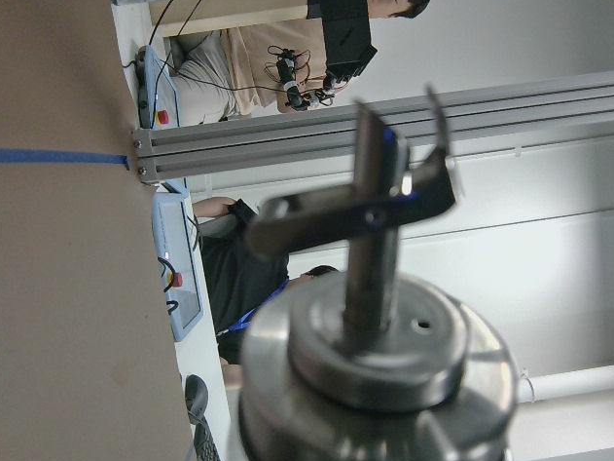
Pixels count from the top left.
How distant is the spot at pixel x=10, y=150 from the spot at pixel x=50, y=379? [millimeters] Use a full sentence.
Answer:
The real-world distance between the spot at pixel x=50, y=379 and the spot at pixel x=10, y=150 is approximately 168mm.
So is the spot at pixel x=10, y=150 further from the camera than 200mm, would you say? (yes/no)
Answer:
Yes.
What's the camera depth reading for the spot at pixel x=106, y=348? [millimeters] Use a full sentence.
Answer:
From the lens, the spot at pixel x=106, y=348 is about 423mm away.
please estimate depth for the spot at pixel x=9, y=437
[millimeters] Use a full sentence.
Answer:
The spot at pixel x=9, y=437 is at a depth of 277mm.
Guess how far the spot at pixel x=117, y=82 is from the lens. [millimeters] Use a full sentence.
Answer:
The depth of the spot at pixel x=117, y=82 is 538mm.
How far back from the lens is the spot at pixel x=70, y=13? [millimeters] Use a full sentence.
Answer:
In this image, the depth of the spot at pixel x=70, y=13 is roughly 440mm.
Compute the depth of the spot at pixel x=476, y=361 in camera coordinates. [millimeters] Use a full sentence.
Answer:
Measured from the camera, the spot at pixel x=476, y=361 is 157mm away.
